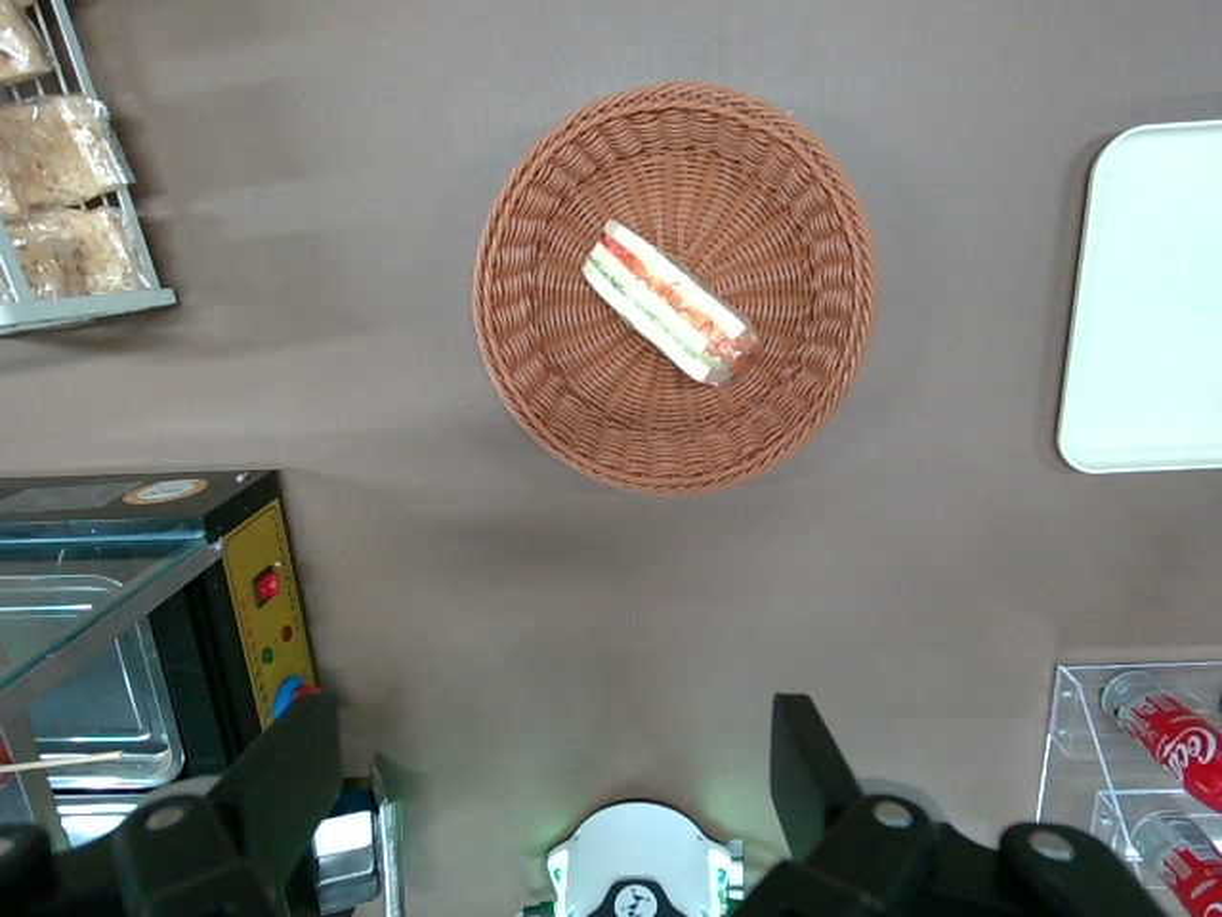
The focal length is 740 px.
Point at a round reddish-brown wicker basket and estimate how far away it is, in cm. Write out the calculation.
Position in the image: (533, 381)
Opposite edges: (529, 434), (819, 143)
Apparent span = sqrt((819 - 529)^2 + (434 - 143)^2) = 411 px
Actual span: about 29.3 cm
Distance from the camera = focal length * actual span / apparent span = 740 * 29.3 / 411 = 52.8 cm
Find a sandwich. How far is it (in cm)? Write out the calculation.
Position in the image: (669, 304)
Opposite edges: (640, 334), (689, 275)
Apparent span = sqrt((689 - 640)^2 + (334 - 275)^2) = 77 px
Actual span: about 5.1 cm
Distance from the camera = focal length * actual span / apparent span = 740 * 5.1 / 77 = 49.0 cm
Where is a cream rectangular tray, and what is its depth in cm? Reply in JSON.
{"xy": [1154, 304], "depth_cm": 57.5}
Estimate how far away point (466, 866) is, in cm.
77.0
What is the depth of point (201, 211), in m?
0.583
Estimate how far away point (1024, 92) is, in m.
0.536
